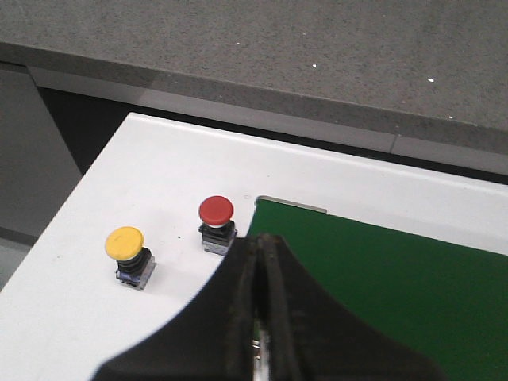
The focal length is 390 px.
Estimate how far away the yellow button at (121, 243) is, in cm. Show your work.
Actual span ≈ 3.6 cm
Endpoints: (105, 243), (142, 243)
Span in the image = 142 - 105 = 37 px
Distance from the camera = focal length × actual span / span in the image = 390 × 3.6 / 37 = 37.9 cm
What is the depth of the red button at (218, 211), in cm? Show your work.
Actual span ≈ 3.6 cm
Endpoints: (199, 211), (232, 211)
Span in the image = 232 - 199 = 33 px
Distance from the camera = focal length × actual span / span in the image = 390 × 3.6 / 33 = 42.5 cm
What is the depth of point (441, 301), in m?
0.37
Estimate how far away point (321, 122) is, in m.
0.56
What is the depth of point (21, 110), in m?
0.72
